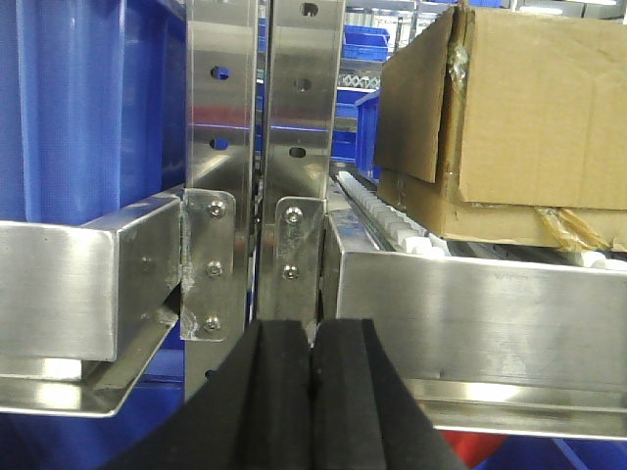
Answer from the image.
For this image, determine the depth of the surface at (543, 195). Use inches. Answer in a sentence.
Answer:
I'd say 13.2 inches.
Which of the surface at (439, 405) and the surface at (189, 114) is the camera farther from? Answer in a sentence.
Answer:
It would be the surface at (189, 114).
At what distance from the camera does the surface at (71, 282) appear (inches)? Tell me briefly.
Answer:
About 9.4 inches.
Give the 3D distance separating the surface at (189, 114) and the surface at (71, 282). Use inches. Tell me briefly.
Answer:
Looks like 5.7 inches.
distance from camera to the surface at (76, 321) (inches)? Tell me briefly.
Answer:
Depth: 9.6 inches.
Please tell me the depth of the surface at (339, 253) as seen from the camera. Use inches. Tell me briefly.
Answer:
Somewhere near 10.9 inches.
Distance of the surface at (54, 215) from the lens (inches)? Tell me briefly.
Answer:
11.2 inches.
